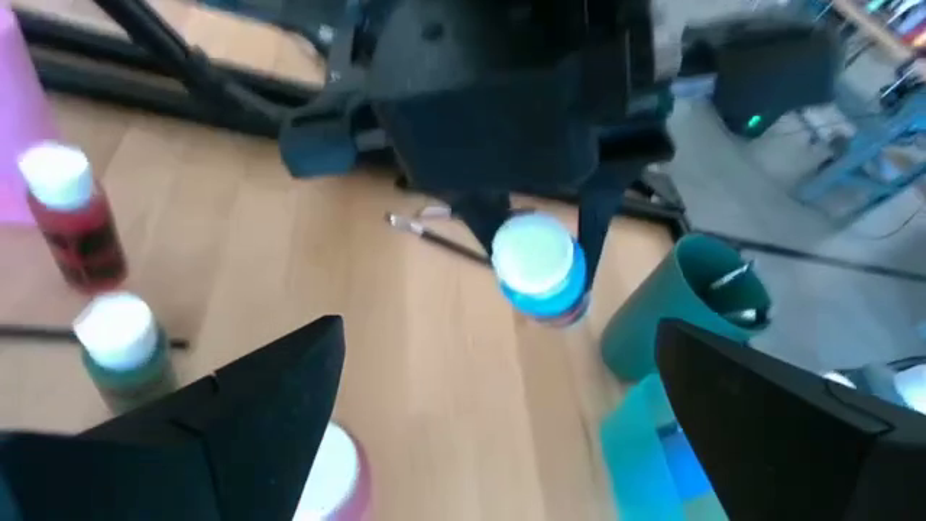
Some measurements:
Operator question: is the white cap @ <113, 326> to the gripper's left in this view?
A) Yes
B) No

A)

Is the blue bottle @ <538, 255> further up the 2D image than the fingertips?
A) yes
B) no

A)

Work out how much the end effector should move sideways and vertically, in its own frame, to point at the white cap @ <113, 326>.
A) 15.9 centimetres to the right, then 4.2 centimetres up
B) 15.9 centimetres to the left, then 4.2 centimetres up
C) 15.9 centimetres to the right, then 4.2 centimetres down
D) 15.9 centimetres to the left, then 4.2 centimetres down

D)

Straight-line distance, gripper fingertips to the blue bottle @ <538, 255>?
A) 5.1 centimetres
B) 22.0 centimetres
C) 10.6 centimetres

A)

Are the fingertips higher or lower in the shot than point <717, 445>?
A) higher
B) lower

A)

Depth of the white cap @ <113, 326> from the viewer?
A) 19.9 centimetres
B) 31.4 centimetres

A)

